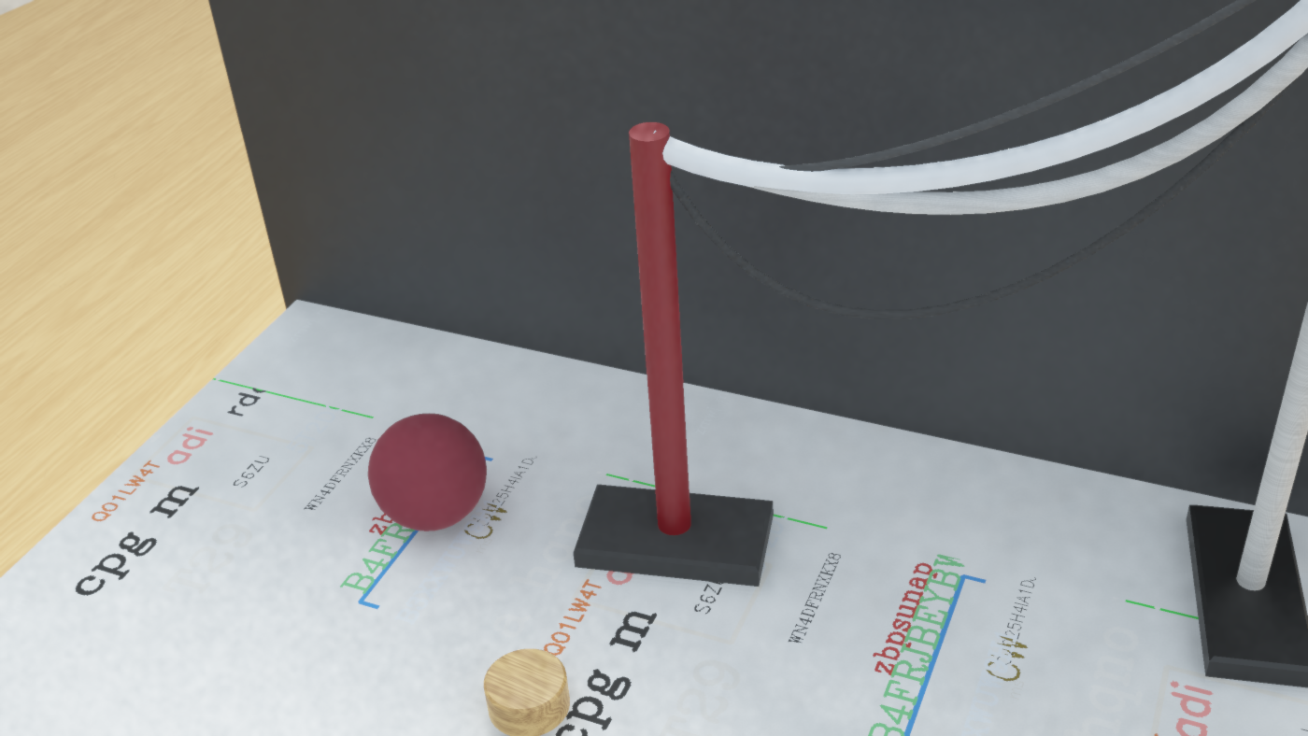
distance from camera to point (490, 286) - 38 inches
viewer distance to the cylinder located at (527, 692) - 28 inches
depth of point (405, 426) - 32 inches
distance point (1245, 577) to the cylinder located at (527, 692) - 14 inches
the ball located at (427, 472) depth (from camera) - 31 inches
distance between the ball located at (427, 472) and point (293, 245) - 11 inches
